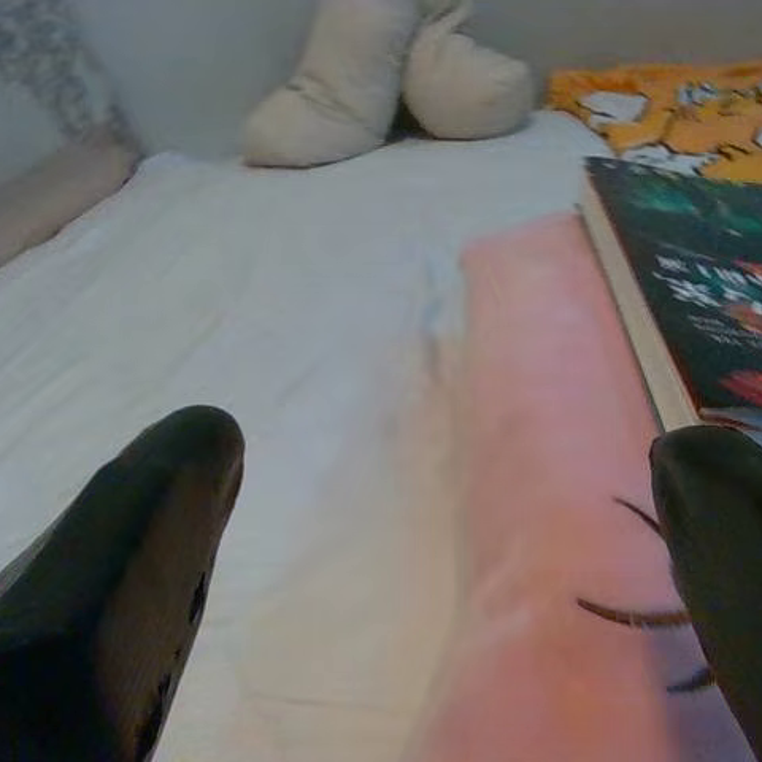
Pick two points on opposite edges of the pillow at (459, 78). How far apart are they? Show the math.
Actual size ~ 19.6 cm
Edge pixels: (419, 34), (507, 132)
Apparent size = sqrt((507 - 419)**2 + (132 - 34)**2) = 132 px
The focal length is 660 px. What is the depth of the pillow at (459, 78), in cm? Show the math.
Distance = focal length * actual size / apparent size = 660 * 19.6 / 132 = 98.0 cm
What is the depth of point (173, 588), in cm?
7.6
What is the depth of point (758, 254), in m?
0.241
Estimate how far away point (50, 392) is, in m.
0.491
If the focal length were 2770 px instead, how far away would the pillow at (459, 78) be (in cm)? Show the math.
Distance = focal length * actual size / apparent size = 2770 * 19.6 / 132 = 411.3 cm
